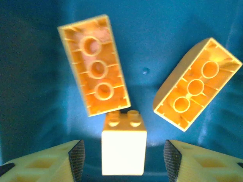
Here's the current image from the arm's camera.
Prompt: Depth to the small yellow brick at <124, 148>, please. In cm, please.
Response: 10.9

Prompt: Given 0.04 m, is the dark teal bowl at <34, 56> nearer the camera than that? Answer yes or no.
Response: no

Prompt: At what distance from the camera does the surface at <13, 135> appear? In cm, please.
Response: 7.8

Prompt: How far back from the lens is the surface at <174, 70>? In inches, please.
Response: 4.7

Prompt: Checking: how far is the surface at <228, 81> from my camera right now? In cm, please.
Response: 12.5

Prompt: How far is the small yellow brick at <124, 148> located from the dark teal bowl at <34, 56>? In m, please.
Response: 0.085

